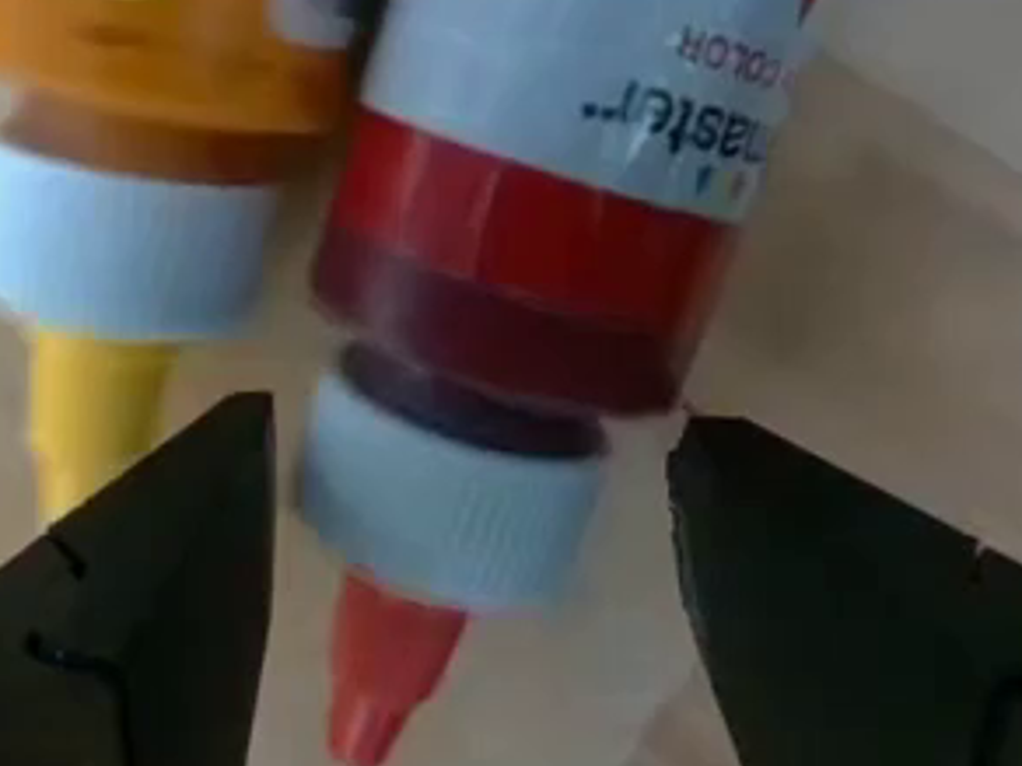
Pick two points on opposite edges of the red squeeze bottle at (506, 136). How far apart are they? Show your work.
Real size ≈ 3.2 cm
Endpoints: (363, 86), (742, 219)
Size in the image = √((742 − 363)² + (219 − 86)²) = 402 px
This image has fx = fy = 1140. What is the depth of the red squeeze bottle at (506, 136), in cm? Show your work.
Depth = focal length × real size / size in the image = 1140 × 3.2 / 402 = 9.1 cm
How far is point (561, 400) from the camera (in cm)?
9.0
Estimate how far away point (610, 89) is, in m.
0.09
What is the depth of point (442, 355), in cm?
9.1
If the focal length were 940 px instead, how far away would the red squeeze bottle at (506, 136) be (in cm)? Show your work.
Depth = focal length × real size / size in the image = 940 × 3.2 / 402 = 7.5 cm
